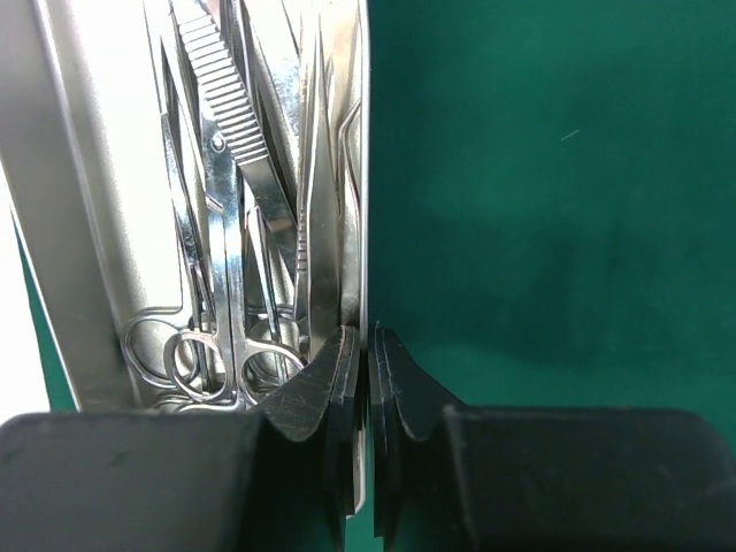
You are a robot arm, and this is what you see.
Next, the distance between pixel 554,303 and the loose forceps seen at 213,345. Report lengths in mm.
116
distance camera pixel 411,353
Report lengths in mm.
178
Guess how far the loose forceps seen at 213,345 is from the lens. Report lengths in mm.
151
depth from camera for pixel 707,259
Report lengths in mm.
135
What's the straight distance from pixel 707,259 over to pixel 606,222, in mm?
30
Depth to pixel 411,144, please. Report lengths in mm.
157
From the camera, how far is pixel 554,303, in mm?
154
